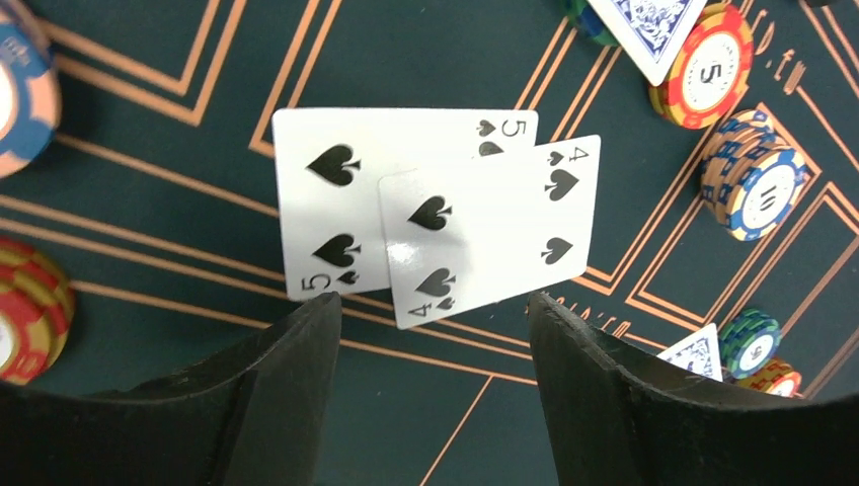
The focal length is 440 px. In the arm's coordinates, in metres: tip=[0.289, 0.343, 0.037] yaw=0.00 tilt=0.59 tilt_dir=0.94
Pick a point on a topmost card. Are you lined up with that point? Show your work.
Topmost card: pixel (651, 24)
Spot straight below the gripper: (411, 299)
Gap right in the picture ≈ 0.073 m
Gap up in the picture ≈ 0.095 m
Picture right, in the arm's axes = (cos(yaw), sin(yaw)) = (cos(0.00), sin(0.00)) = (1.000, 0.000)
Picture up, in the arm's axes = (-sin(yaw), cos(yaw)) = (0.000, 1.000)
Move = gap right × picture right + gap up × picture up = 0.073 × (1.000, 0.000) + 0.095 × (0.000, 1.000) = (0.073, 0.095) m
New position = tip + move = (0.289, 0.343) + (0.073, 0.095) = (0.362, 0.438) m
Distance to move = √(0.073² + 0.095²) = 0.120 m
Lined up (within 0.02 m)? 0.120 ≥ 0.02, so no
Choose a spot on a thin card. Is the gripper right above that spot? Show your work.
Thin card: pixel (693, 354)
Spot straight below the gripper: (411, 299)
Gap right in the picture ≈ 0.178 m
Gap up in the picture ≈ -0.074 m
Picture right, in the arm's axes = (cos(yaw), sin(yaw)) = (cos(0.00), sin(0.00)) = (1.000, 0.000)
Picture up, in the arm's axes = (-sin(yaw), cos(yaw)) = (0.000, 1.000)
Move = gap right × picture right + gap up × picture up = 0.178 × (1.000, 0.000) + (-0.074) × (0.000, 1.000) = (0.178, -0.074) m
New position = tip + move = (0.289, 0.343) + (0.178, -0.074) = (0.467, 0.269) m
Distance to move = √(0.178² + (-0.074)²) = 0.193 m
Lined up (within 0.02 m)? 0.193 ≥ 0.02, so no
